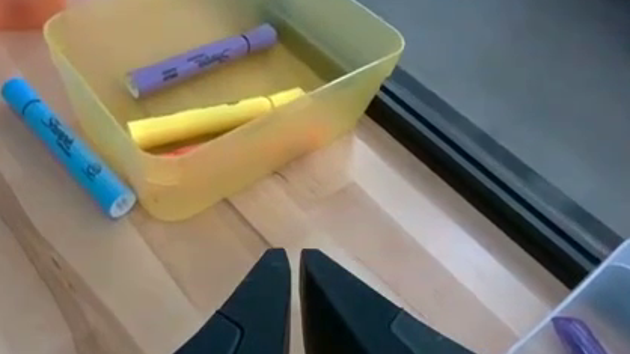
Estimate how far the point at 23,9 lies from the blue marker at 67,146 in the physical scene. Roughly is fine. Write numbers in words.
fourteen centimetres
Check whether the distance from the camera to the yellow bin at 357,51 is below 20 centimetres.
nope
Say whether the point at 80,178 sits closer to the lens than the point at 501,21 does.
yep
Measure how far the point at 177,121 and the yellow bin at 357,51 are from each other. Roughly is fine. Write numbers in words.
thirteen centimetres
